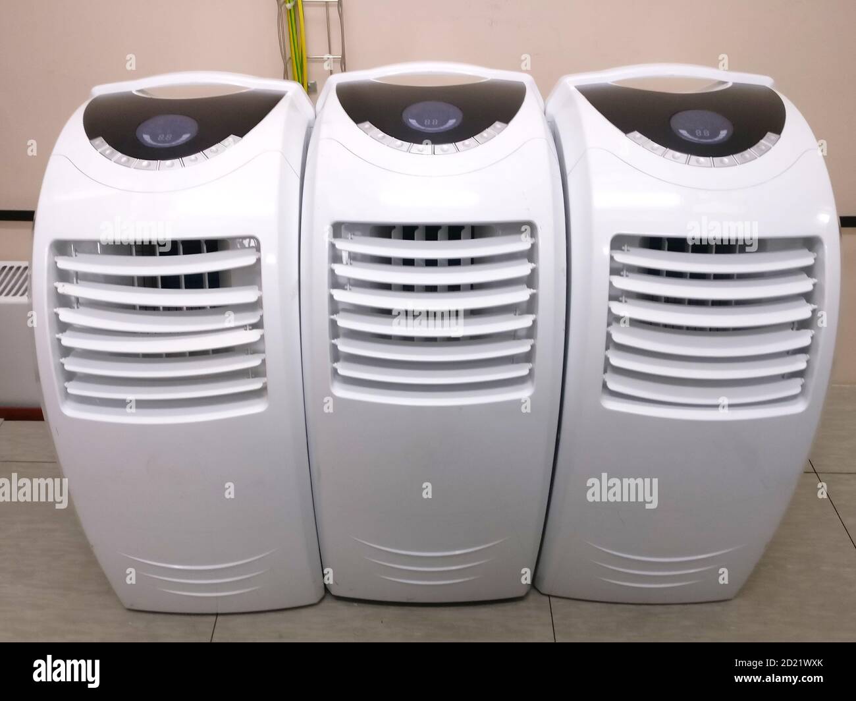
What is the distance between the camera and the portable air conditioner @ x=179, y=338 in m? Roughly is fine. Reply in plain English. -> Its depth is about 1.6 m.
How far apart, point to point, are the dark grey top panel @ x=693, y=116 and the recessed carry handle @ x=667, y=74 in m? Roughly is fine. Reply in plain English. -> 0.1 m or so.
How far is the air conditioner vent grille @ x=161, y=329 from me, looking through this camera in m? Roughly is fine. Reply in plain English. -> Depth: 1.6 m.
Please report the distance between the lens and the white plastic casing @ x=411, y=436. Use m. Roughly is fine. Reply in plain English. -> 1.7 m or so.
